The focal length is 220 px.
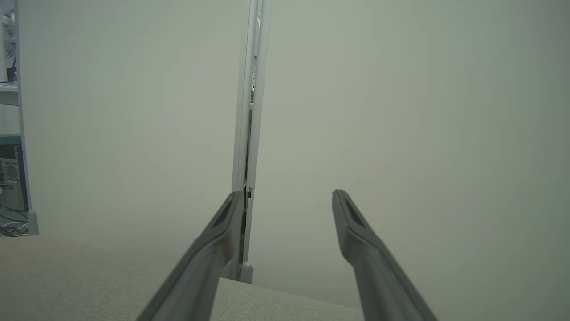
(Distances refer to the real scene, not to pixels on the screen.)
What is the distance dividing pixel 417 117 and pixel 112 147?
962mm

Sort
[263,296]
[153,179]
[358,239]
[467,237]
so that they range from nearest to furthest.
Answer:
[358,239], [263,296], [467,237], [153,179]

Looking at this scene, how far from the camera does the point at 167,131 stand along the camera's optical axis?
708 millimetres

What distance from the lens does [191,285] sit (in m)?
0.07

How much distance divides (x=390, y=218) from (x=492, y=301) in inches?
13.55

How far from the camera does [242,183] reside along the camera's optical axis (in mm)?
683

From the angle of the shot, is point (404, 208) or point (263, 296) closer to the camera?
point (263, 296)

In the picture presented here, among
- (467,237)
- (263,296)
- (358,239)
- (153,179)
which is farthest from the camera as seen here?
(153,179)

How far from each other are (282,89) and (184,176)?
1.368 feet

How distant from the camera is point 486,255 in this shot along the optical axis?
1.800 ft

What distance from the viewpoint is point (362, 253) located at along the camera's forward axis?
0.260 feet

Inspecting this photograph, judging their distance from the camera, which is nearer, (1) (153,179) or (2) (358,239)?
(2) (358,239)

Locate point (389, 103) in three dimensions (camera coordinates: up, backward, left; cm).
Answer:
(18.9, -56.6, -27.0)

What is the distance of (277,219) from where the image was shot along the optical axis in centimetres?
67.4

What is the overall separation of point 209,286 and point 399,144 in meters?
0.61

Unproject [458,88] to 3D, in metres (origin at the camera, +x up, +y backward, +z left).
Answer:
(0.211, -0.519, -0.418)

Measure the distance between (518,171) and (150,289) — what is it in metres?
0.84

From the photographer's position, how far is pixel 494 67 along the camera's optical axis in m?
0.49

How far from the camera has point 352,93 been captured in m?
0.58

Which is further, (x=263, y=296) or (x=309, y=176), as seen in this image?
(x=309, y=176)

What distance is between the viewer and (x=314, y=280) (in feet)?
2.19

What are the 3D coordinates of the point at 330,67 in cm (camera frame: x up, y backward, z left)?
(29.2, -58.5, -12.0)

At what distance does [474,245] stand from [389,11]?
2.055 feet
